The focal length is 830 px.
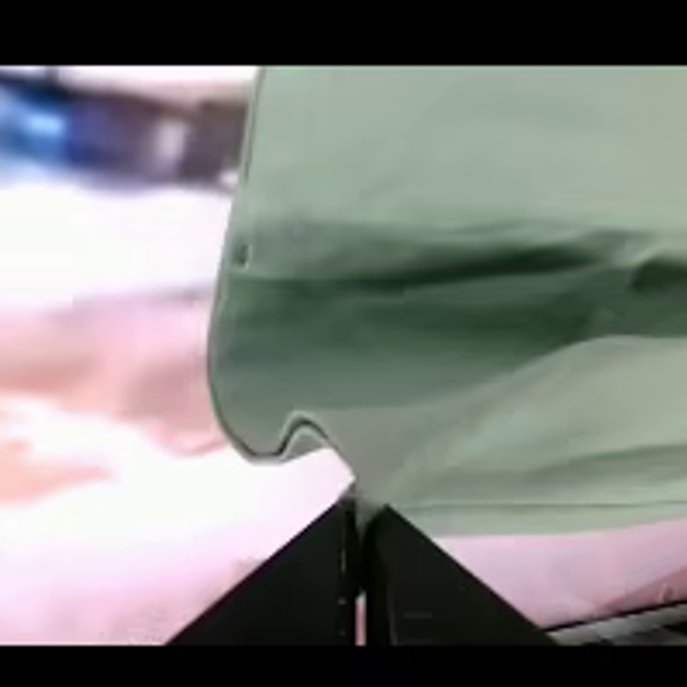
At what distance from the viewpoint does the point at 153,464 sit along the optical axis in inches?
11.64

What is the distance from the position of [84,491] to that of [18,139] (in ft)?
0.39

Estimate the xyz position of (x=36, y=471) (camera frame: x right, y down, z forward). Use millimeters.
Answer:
(-103, 43, 275)

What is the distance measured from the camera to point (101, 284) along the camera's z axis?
0.27 meters

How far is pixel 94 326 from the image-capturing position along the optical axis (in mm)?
270

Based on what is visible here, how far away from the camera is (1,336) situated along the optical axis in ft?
0.84

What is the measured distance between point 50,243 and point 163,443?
82 mm

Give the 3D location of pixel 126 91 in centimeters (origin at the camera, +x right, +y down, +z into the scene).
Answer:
(-6.5, -7.6, 25.0)

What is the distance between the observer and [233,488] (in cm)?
31.5

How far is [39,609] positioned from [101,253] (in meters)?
0.13

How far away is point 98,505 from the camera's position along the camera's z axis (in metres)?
0.29

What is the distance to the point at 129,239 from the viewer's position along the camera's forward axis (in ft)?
0.88

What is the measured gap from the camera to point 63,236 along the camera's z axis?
257mm

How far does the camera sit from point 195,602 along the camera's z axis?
1.056 ft

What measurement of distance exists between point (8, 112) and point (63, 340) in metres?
0.07

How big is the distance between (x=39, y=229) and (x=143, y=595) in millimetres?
143

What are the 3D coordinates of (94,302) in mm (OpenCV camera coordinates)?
(-81, -13, 268)

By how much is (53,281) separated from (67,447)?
2.27 inches
